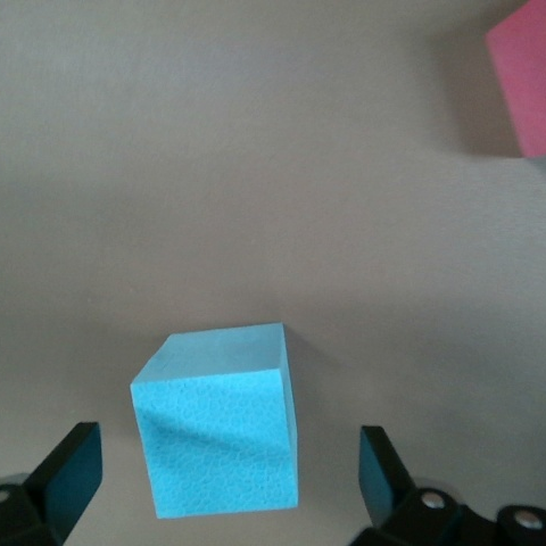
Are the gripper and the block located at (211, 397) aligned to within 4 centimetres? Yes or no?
Yes.

